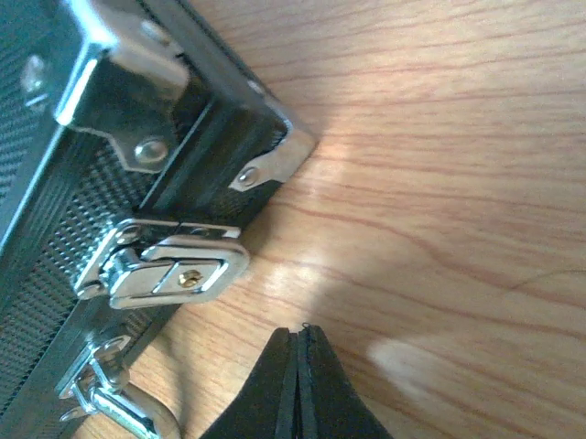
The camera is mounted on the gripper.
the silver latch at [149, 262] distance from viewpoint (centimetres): 8.0
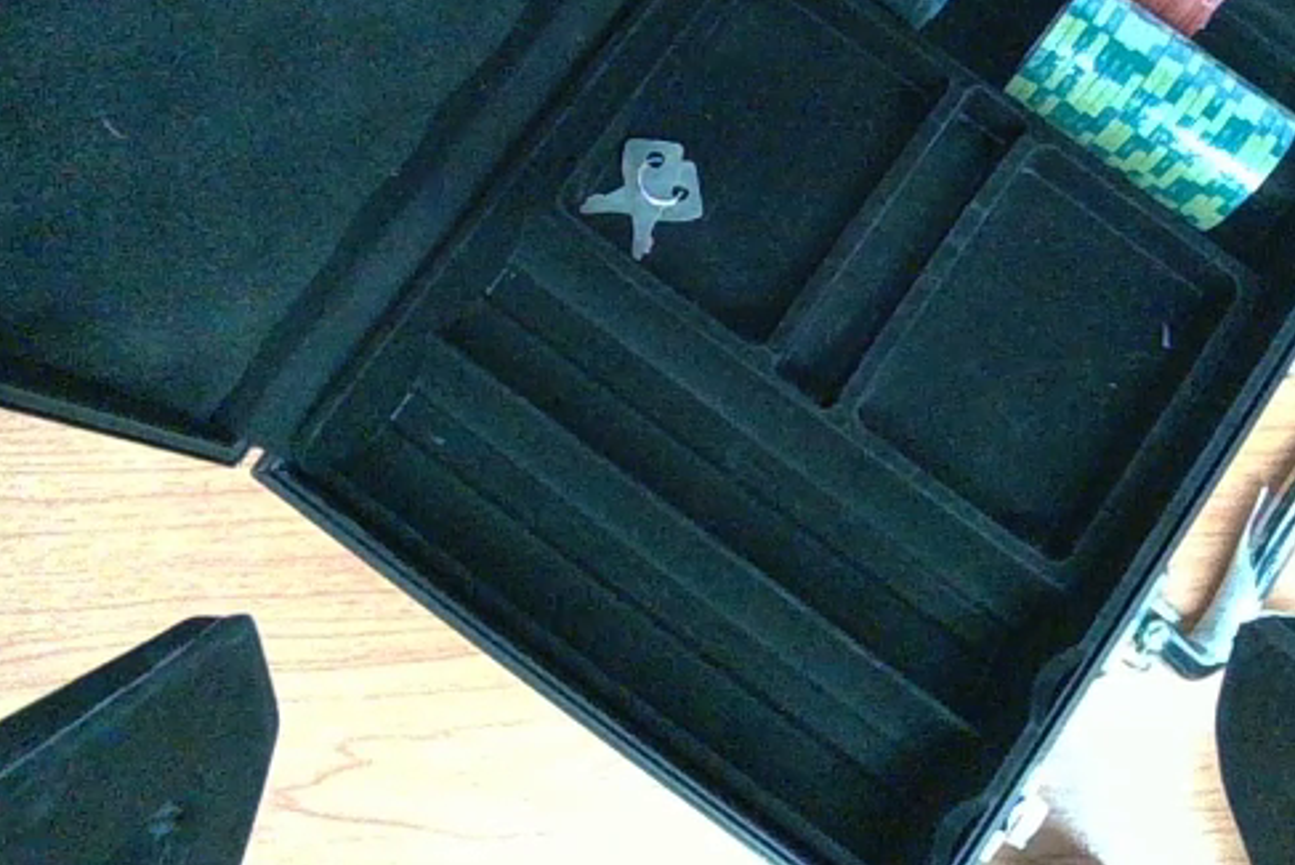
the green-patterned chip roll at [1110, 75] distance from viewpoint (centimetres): 26.7
